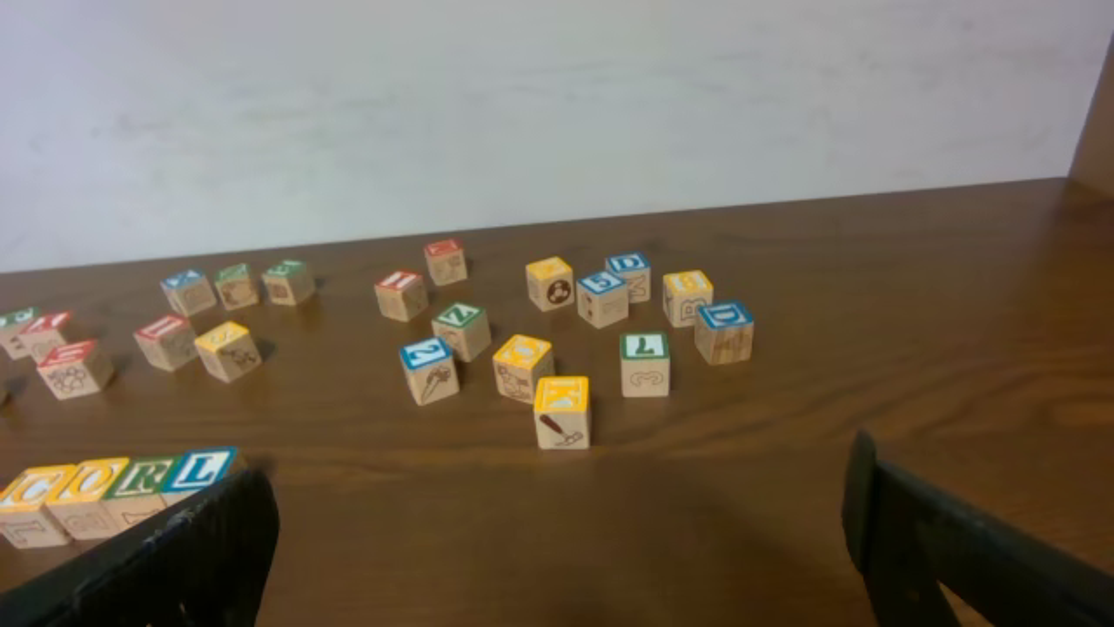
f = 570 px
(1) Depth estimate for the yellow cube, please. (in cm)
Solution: 32 cm.
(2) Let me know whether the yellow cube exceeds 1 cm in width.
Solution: Yes.
